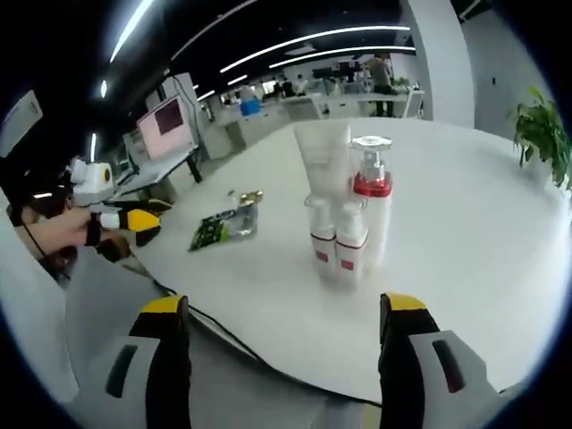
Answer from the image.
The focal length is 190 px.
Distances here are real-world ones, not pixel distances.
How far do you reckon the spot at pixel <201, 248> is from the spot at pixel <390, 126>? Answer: 0.908 meters
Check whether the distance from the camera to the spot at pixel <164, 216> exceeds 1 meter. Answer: no
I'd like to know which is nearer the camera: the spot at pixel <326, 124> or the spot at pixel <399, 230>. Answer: the spot at pixel <326, 124>
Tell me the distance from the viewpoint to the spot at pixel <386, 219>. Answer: 0.174 meters
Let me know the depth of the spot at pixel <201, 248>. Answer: 0.366 meters
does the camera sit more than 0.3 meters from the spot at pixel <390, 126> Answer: yes
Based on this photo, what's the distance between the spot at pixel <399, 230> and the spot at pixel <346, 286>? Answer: 0.135 meters
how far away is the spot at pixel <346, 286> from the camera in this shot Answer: 0.221 meters
